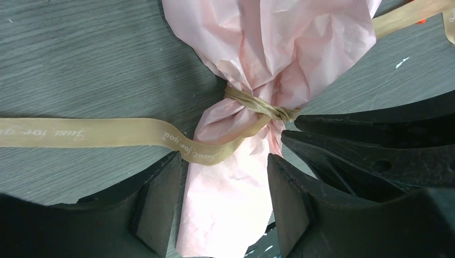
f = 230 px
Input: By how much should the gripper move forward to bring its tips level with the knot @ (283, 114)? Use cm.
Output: The knot @ (283, 114) is 5.4 cm ahead.
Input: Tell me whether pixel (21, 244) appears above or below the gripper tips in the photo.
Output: In the photo, pixel (21, 244) is below the gripper tips.
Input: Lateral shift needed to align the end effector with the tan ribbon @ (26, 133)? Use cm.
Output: About 14.9 cm left.
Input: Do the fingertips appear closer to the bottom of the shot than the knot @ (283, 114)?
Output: Yes.
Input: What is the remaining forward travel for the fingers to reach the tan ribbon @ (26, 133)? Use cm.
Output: 2.8 cm ahead.
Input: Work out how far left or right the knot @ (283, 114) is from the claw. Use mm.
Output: 51 mm right to line up with the knot @ (283, 114).
